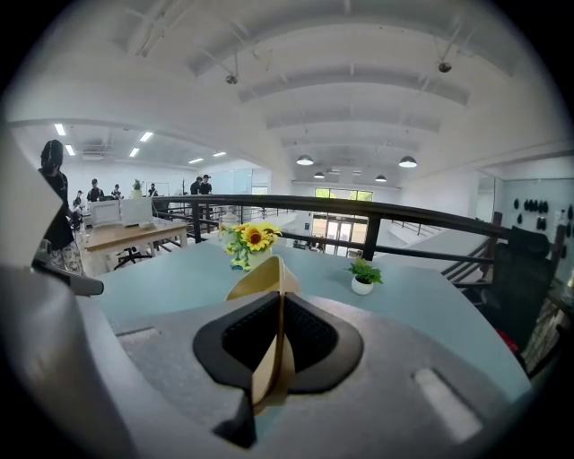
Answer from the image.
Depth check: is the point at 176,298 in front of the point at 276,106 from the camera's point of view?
yes
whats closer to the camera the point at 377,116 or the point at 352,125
the point at 377,116
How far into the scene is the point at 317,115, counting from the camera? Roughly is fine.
3.3 m
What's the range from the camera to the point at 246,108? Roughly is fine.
3.1 m
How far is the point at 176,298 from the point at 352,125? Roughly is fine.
5.1 m
